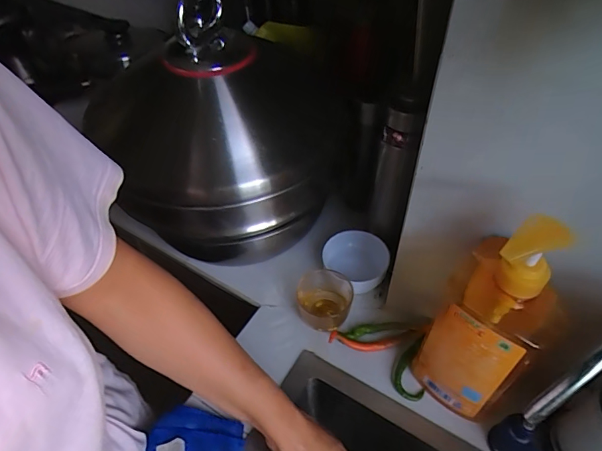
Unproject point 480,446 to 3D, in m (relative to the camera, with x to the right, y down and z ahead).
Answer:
(0.186, 0.229, 0.434)

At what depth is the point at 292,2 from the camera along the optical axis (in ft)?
2.315

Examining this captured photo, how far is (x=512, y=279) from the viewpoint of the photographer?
0.321m

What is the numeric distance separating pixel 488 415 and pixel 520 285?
19.5 cm

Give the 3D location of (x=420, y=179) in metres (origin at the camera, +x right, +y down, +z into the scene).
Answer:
(0.108, -0.042, 0.379)

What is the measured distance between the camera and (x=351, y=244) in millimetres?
594

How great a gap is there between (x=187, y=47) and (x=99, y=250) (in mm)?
256

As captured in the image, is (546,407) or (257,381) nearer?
(546,407)

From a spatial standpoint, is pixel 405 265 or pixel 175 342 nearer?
pixel 175 342

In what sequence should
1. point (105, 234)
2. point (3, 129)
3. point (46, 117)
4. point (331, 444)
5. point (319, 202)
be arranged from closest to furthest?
point (3, 129), point (46, 117), point (105, 234), point (331, 444), point (319, 202)

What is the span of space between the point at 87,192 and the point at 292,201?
0.788 ft

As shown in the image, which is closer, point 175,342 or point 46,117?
point 46,117

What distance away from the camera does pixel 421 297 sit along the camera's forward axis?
483mm

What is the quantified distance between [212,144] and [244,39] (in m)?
0.139

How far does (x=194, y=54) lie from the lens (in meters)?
0.457

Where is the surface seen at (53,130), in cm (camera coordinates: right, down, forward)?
(-15.8, -6.1, 26.8)

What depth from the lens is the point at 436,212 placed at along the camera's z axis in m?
0.398

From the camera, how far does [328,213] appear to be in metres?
0.654

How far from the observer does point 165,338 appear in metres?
0.366

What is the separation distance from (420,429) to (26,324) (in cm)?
39.5

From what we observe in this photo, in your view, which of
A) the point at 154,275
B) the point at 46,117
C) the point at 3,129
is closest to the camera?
the point at 3,129

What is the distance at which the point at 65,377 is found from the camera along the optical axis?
253 mm

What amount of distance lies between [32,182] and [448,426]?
1.464 ft
